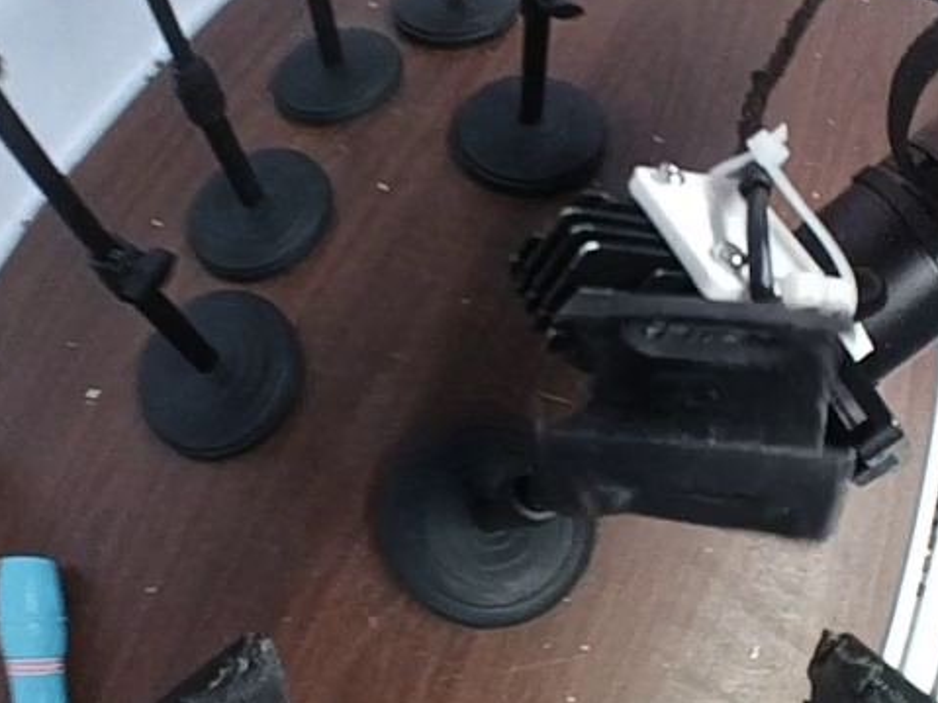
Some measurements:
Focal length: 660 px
Suppose the gripper grabbed at its current spot and missed the blue microphone at x=30, y=617; from the camera's view, was the blue microphone at x=30, y=617 to the left or right of the miss?
[A] right
[B] left
Answer: [B]
Is the blue microphone at x=30, y=617 lost if only the right half of the frame is kept?
[A] yes
[B] no
Answer: [A]
